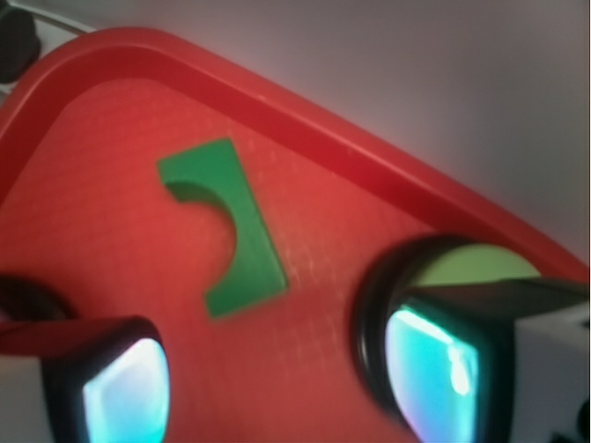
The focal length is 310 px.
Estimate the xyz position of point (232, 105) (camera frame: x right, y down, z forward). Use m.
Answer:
(-0.024, -0.059, 0.149)

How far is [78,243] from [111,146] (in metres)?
0.049

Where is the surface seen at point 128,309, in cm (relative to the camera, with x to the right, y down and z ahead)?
(-6.8, 3.7, 13.4)

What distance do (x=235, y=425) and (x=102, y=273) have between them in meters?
0.090

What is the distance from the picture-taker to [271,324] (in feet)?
0.451

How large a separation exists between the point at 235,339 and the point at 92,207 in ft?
0.299

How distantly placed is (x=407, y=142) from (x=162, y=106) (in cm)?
12.3

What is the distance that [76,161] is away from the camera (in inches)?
5.66

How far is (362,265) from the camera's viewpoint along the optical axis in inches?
5.75

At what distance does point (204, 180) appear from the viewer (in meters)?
0.118

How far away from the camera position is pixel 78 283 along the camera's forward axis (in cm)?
13.4

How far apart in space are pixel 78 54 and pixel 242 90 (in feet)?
0.276

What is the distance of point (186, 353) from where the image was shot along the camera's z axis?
0.435 ft

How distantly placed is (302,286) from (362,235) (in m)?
0.039

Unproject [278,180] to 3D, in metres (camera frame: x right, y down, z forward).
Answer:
(-0.001, -0.022, 0.150)

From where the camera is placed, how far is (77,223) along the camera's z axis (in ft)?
0.455

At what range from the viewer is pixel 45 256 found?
13.5 centimetres

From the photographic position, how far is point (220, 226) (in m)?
0.144
